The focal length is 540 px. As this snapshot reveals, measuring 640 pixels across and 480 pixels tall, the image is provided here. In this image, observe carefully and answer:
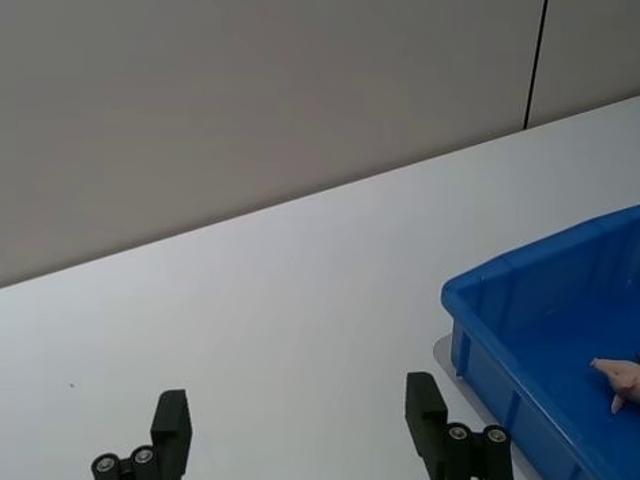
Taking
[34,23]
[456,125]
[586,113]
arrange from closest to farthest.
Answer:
[34,23] < [456,125] < [586,113]

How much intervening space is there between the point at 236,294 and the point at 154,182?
0.125 m

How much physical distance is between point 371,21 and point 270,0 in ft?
0.307

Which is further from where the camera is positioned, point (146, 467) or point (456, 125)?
point (456, 125)

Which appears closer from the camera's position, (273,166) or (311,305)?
(311,305)

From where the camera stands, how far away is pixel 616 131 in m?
0.585

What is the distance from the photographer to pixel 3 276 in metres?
0.454

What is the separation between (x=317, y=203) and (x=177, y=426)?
0.365 meters

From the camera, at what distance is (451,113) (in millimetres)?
551

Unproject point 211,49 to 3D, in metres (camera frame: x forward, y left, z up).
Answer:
(0.413, 0.086, 0.151)

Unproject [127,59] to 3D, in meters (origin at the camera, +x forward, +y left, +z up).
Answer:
(0.390, 0.146, 0.137)

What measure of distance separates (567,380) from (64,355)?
0.353 meters

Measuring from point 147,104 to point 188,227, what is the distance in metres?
0.131

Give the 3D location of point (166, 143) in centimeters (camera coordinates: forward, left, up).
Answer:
(44.4, 13.0, 8.2)

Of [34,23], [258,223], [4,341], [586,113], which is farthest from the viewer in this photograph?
[586,113]

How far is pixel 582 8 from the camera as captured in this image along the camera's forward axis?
1.768ft

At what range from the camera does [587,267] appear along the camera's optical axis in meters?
0.382

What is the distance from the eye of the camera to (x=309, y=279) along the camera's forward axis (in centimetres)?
44.4

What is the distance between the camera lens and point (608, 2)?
1.791 feet

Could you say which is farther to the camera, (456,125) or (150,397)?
(456,125)

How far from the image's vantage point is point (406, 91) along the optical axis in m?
0.513

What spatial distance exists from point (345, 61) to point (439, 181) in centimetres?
15.2

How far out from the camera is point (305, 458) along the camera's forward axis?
1.099ft
